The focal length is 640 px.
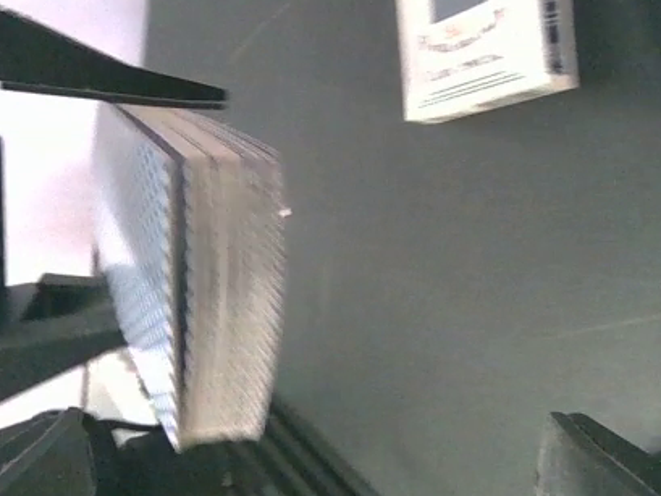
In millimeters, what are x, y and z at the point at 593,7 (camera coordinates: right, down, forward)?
(90, -83, 218)

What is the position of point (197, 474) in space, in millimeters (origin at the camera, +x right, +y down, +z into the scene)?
(-84, 143, 400)

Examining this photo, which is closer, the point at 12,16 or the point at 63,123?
the point at 12,16

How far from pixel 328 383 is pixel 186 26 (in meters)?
0.288

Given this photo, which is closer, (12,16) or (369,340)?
(12,16)

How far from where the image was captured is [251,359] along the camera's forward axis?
0.428 ft

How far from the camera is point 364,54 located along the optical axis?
0.312 meters

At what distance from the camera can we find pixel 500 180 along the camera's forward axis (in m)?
0.253

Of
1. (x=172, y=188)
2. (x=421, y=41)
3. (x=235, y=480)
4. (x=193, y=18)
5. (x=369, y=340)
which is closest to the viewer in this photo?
(x=172, y=188)

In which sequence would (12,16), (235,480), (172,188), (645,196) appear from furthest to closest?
(235,480)
(645,196)
(12,16)
(172,188)

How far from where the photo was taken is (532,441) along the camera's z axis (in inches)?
9.82

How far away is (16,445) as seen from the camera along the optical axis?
7.7 cm

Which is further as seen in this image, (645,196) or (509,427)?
(509,427)

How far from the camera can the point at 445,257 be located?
0.279 meters

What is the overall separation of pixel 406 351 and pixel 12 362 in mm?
180

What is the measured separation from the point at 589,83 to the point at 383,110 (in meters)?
0.104

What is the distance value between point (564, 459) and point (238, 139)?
0.288 feet

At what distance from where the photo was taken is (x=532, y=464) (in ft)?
0.821

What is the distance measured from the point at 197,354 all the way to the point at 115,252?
61mm

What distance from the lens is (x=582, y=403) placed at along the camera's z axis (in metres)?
0.232

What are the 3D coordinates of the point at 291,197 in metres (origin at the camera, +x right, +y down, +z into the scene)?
(-0.023, -0.029, 0.368)

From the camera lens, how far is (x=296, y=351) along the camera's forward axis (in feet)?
1.230

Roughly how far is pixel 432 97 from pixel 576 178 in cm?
6.4
